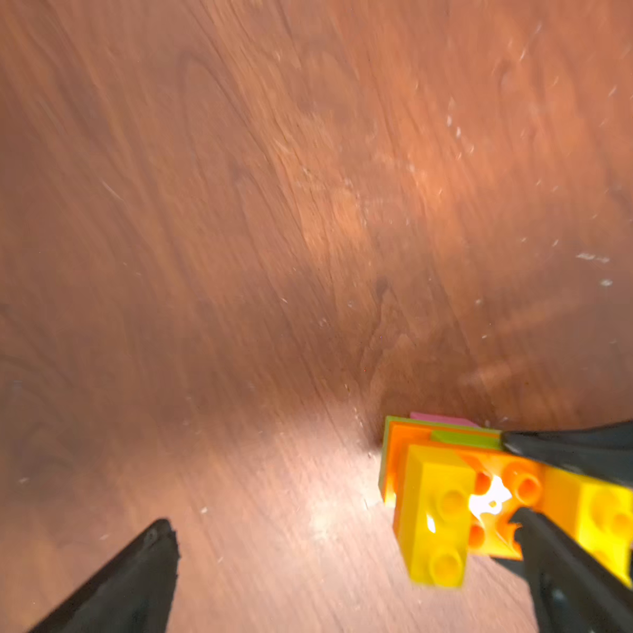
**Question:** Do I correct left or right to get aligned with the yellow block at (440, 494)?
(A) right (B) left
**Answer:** A

